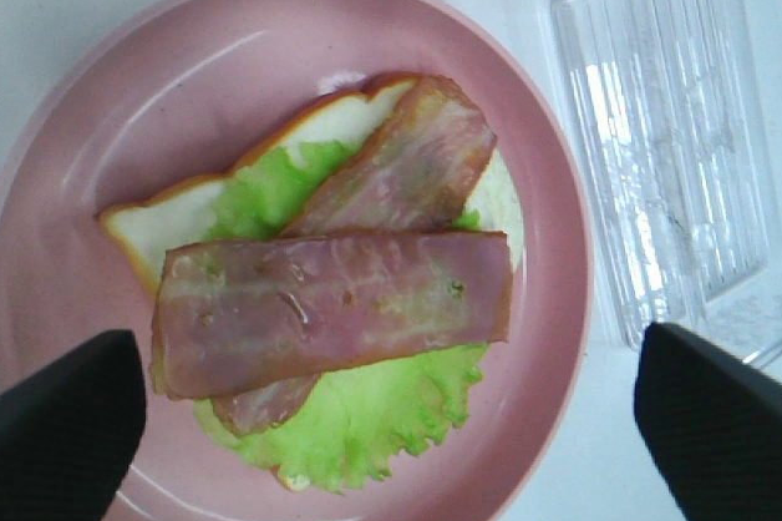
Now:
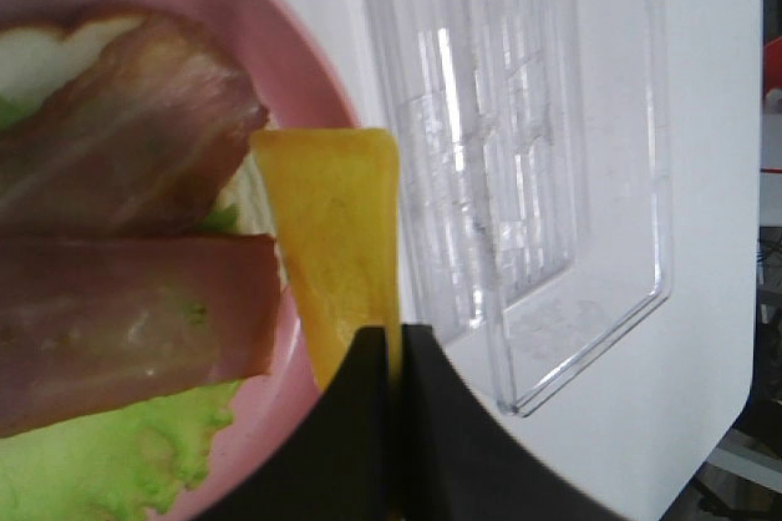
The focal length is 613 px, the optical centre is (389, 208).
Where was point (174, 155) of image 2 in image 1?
[439, 174]
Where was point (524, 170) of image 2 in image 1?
[709, 176]
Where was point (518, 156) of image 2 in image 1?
[701, 164]
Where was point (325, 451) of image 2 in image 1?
on the gripper
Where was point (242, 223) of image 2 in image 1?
[482, 223]
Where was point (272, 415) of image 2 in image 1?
[504, 383]
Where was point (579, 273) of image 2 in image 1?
[773, 275]
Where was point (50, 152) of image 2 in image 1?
[368, 176]
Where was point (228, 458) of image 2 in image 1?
[474, 413]
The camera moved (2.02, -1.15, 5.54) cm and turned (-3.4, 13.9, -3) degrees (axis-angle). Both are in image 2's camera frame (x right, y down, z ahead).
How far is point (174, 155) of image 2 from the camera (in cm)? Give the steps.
In image 1: (439, 174)
Lens distortion: small
With the camera's turn undone = (439, 174) rotated by (3.4, -13.9, 3) degrees = (292, 135)
Disparity in x = 292 - 174 = 118 px
Pixels from centre = 292 - 389 = -97 px
Depth = (focal length * move right - pixels from centre * move ahead) / disparity = (613 * 2.02 - (-97) * 5.54) / 118 = (1238.26 - (-537.38)) / 118 = 1775.64 / 118 = 15.0 cm
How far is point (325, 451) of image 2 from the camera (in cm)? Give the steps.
In image 1: it moves with the camera, so can't triangulate
Depth by eye ~ 7.6 cm
